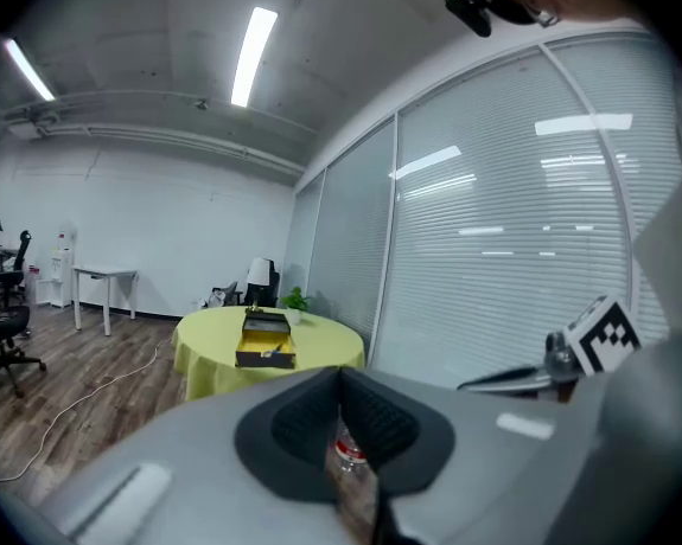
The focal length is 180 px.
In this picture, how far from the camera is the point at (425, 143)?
Roughly 90.7 cm from the viewpoint.
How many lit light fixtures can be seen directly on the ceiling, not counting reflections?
Two
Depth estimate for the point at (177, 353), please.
Close to 51.0 cm.
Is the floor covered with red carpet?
No, the floor has a wood-look surface.
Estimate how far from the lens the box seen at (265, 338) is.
Close to 71.5 cm.
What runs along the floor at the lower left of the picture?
A white cable
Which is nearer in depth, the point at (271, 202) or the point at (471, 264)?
That would be the point at (471, 264).
